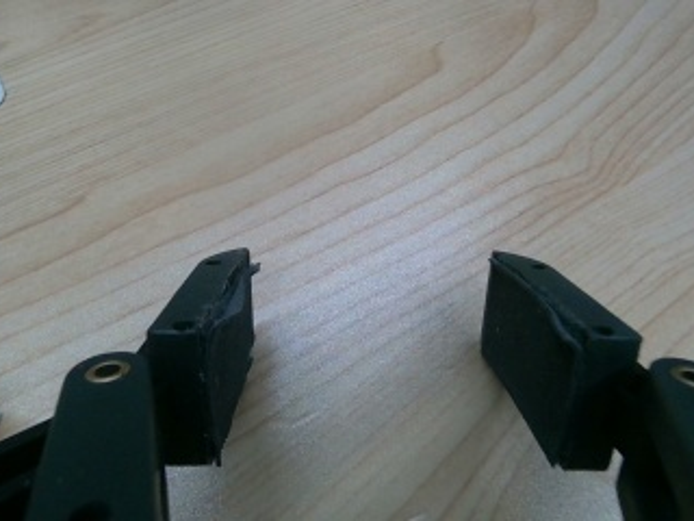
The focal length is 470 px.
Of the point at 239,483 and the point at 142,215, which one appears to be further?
the point at 142,215

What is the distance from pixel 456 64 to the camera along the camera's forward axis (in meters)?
0.168

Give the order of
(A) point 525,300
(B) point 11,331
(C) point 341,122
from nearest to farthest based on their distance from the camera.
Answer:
(A) point 525,300, (B) point 11,331, (C) point 341,122

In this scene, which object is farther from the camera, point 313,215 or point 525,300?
point 313,215

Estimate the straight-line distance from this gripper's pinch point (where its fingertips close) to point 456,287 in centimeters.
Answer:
2.3

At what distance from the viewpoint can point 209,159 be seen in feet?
0.451

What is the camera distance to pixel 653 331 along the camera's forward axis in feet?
0.369

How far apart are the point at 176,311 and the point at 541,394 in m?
0.058

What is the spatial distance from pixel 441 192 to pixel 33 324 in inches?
4.30

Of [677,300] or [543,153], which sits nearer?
[677,300]

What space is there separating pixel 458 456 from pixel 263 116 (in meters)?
0.113

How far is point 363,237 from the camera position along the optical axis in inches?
4.88

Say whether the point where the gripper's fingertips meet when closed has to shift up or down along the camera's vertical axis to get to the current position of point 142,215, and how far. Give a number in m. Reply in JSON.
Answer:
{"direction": "up", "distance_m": 0.019}

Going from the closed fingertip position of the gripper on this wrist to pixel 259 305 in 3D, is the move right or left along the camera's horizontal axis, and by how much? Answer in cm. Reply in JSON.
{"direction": "left", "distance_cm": 2.5}

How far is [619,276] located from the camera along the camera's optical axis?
0.120 meters

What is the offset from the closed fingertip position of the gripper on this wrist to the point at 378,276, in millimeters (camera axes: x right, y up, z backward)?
(3, 3, -4)

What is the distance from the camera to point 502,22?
186 millimetres

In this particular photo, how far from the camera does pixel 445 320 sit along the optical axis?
11.1 cm

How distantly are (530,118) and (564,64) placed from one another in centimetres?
3.7

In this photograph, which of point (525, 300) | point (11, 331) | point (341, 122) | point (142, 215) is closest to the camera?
point (525, 300)

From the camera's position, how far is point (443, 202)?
132 millimetres

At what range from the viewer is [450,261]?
121mm

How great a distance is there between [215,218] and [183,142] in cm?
3.3

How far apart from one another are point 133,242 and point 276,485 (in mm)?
71

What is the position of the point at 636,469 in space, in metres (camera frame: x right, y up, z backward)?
(0.039, -0.028, -0.065)

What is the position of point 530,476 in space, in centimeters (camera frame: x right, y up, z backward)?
(3.6, -4.2, -9.3)

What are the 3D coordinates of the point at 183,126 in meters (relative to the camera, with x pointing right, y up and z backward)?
(-0.052, 0.042, -0.145)
